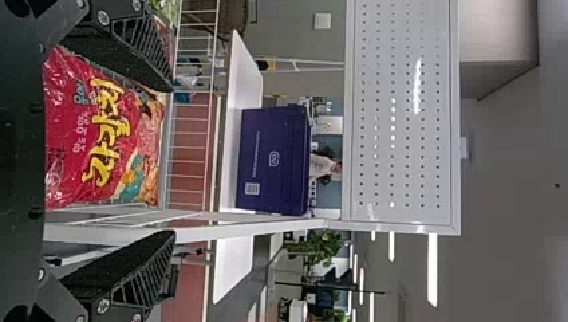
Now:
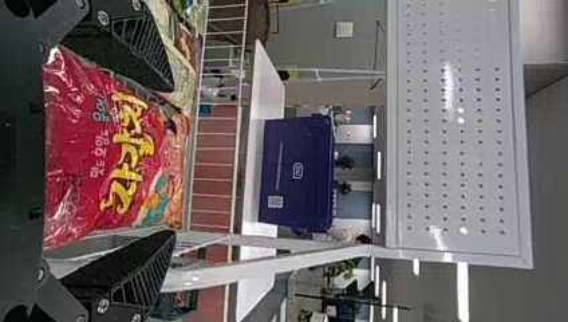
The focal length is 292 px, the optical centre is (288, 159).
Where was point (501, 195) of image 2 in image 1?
[438, 174]
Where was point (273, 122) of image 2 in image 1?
[250, 111]
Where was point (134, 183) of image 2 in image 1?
[112, 159]
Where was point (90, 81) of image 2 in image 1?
[71, 68]
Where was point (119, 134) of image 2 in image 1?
[98, 116]
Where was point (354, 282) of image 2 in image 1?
[332, 269]
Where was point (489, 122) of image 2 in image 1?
[430, 111]
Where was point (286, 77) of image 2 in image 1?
[264, 67]
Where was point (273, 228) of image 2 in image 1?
[251, 215]
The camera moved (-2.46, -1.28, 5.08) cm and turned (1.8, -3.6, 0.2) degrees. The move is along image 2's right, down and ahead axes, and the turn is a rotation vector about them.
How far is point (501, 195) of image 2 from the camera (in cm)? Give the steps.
Same point in image 1: (438, 174)
Lens distortion: small
Corrected for the turn = (438, 174) rotated by (-1.8, 3.6, -0.2) degrees = (462, 183)
Parallax in x = 462 - 501 = -39 px
Pixels from centre = 462 - 288 = 174 px
Depth = (focal length * move right - pixels from centre * move ahead) / parallax = (292 * (-2.46) - 174 * 5.08) / (-39) = (-718.32 - 883.92) / (-39) = -1602.24 / (-39) = 41.1 cm
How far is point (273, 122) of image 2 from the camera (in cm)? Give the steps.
Same point in image 1: (250, 111)
Lens distortion: small
Corrected for the turn = (250, 111) rotated by (-1.8, 3.6, -0.2) degrees = (269, 121)
Parallax in x = 269 - 273 = -4 px, too small to triangulate
Estimated depth: about 141.2 cm
